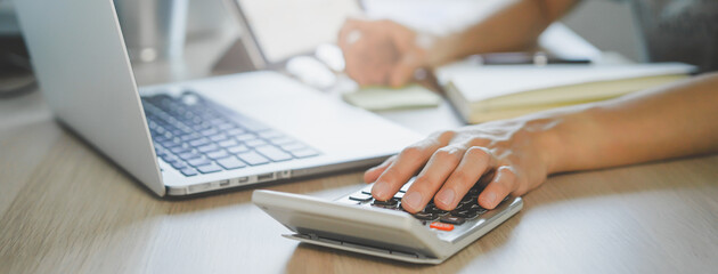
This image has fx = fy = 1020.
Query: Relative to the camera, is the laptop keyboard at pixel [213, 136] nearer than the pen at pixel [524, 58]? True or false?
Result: True.
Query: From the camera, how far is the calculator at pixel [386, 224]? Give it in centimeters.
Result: 62.5 centimeters.
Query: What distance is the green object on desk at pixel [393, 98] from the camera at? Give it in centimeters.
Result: 101.9 centimeters.
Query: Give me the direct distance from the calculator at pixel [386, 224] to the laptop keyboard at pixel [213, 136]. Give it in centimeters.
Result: 28.7 centimeters.
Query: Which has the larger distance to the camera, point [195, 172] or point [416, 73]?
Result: Point [416, 73].
